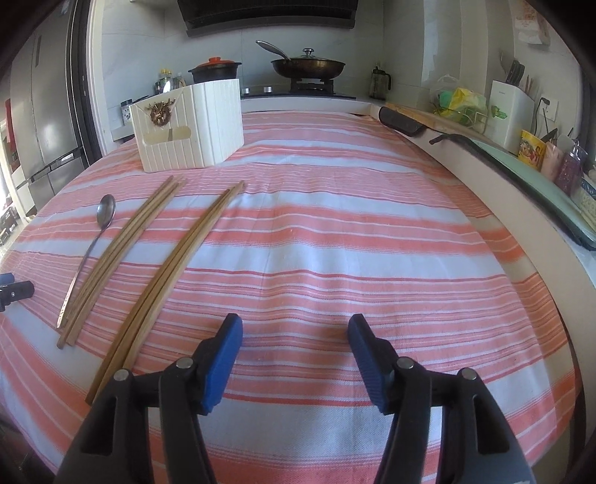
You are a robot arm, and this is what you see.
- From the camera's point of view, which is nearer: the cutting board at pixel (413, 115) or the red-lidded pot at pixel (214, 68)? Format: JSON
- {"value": "cutting board"}
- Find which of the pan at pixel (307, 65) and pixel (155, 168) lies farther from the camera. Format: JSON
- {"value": "pan at pixel (307, 65)"}
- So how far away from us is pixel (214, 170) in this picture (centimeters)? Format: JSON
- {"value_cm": 27.8}
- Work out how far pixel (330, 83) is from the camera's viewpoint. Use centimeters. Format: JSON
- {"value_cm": 75.4}
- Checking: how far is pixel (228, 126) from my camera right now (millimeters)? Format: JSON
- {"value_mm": 292}
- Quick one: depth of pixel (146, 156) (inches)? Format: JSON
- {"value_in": 11.2}
